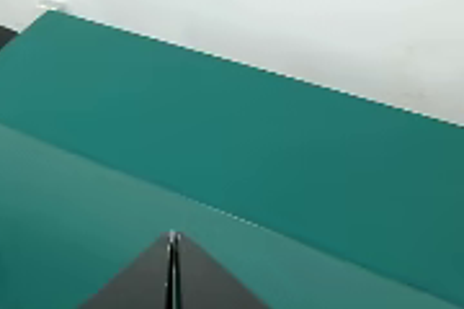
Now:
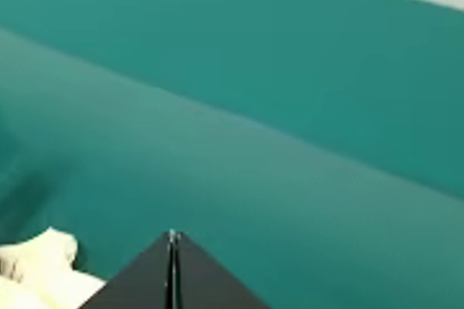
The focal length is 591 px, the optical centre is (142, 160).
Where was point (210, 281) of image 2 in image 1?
on the gripper
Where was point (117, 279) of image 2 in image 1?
on the gripper
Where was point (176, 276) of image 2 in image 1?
on the gripper
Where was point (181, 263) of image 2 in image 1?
on the gripper
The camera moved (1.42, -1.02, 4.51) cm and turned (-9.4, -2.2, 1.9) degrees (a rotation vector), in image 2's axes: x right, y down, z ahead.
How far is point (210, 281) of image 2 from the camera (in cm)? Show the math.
Same point in image 1: it moves with the camera, so can't triangulate
Depth by eye ≈ 13.0 cm
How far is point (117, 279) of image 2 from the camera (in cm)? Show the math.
Same point in image 1: it moves with the camera, so can't triangulate
Depth by eye ≈ 13.3 cm
